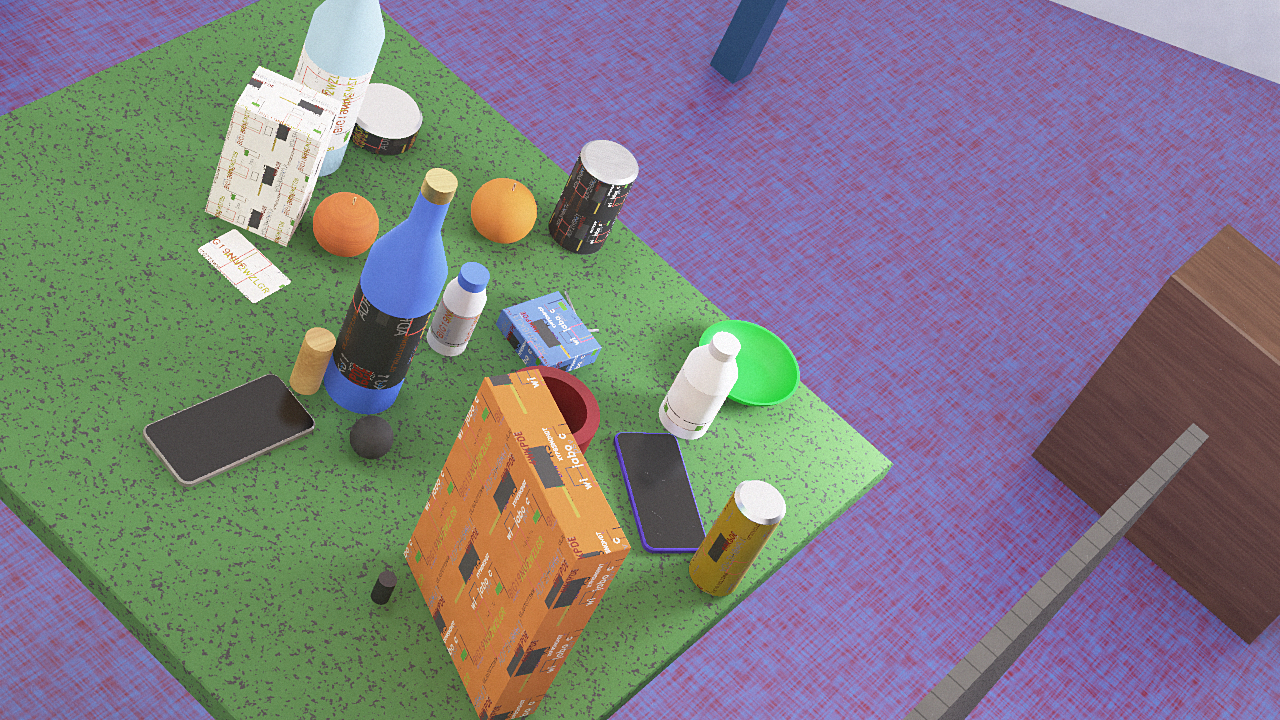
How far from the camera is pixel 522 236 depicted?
2.382 meters

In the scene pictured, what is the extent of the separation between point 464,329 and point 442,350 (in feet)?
0.130

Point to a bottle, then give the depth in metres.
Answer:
(701, 387), 2.253 metres

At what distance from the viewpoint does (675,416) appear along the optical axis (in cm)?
229.5

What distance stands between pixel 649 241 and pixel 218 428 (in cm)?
184.7

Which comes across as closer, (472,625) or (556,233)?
(472,625)

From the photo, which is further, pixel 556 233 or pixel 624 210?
pixel 624 210

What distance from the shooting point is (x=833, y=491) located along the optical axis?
2.337m

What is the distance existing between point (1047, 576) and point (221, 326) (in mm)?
847

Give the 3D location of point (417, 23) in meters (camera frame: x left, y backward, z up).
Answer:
(0.408, -4.041, 0.617)

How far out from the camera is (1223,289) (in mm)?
3535

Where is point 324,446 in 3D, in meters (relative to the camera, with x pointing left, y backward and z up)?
(0.307, -2.145, -0.084)

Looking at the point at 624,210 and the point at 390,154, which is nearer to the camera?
the point at 390,154

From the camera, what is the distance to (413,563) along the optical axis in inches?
81.85

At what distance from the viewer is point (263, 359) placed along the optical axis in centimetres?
218.8

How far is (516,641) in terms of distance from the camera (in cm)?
192.2

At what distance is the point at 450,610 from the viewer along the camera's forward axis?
2026 millimetres

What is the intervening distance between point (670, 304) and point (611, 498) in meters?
0.295
